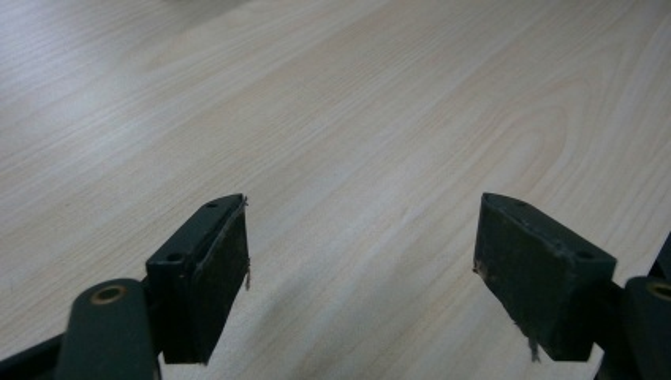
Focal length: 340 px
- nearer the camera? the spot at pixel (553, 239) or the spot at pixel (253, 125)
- Depth-wise, of the spot at pixel (553, 239) and the spot at pixel (253, 125), the nearer is the spot at pixel (553, 239).
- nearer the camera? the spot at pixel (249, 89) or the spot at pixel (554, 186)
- Depth-wise, of the spot at pixel (249, 89) and the spot at pixel (554, 186), the nearer is the spot at pixel (554, 186).
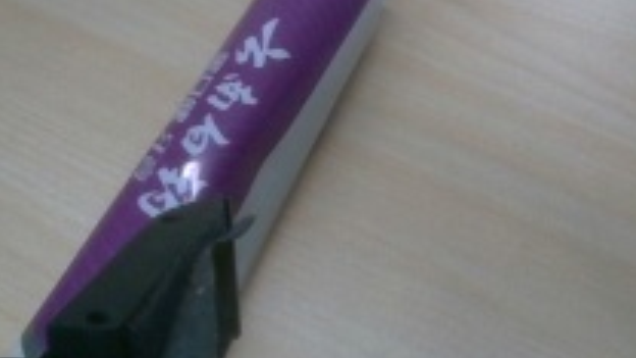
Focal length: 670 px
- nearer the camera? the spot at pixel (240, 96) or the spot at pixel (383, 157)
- Depth-wise, of the spot at pixel (240, 96) and the spot at pixel (383, 157), the nearer is the spot at pixel (240, 96).
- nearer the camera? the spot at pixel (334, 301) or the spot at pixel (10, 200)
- Depth-wise, of the spot at pixel (334, 301) and the spot at pixel (10, 200), the nearer is the spot at pixel (334, 301).
